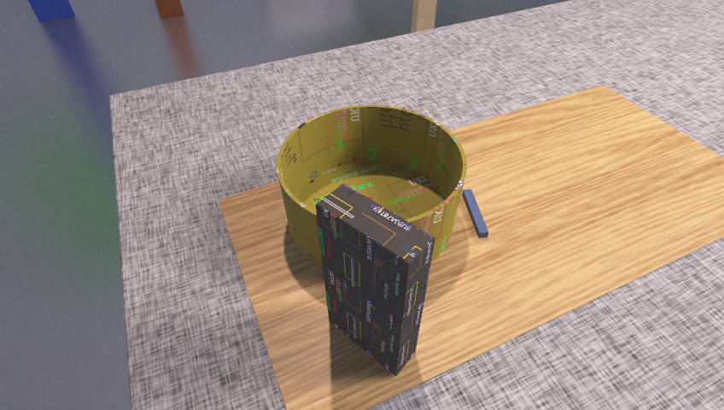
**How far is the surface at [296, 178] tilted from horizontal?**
about 89 deg

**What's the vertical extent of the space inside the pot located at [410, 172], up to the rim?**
about 7.3 cm

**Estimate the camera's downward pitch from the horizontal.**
about 45 deg

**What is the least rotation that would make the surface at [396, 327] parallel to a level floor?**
about 90 deg

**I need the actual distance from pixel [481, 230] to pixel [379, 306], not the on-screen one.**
about 18.2 cm

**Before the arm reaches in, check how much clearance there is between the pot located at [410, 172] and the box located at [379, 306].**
about 2.3 cm

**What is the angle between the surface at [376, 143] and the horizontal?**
about 89 deg

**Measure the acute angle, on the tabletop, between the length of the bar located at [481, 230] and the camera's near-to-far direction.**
about 6 deg

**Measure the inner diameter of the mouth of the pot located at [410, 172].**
about 16.6 cm

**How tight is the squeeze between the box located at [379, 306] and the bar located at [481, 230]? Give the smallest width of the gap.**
about 13.7 cm

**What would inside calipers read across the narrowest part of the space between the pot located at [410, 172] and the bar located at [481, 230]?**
about 1.6 cm

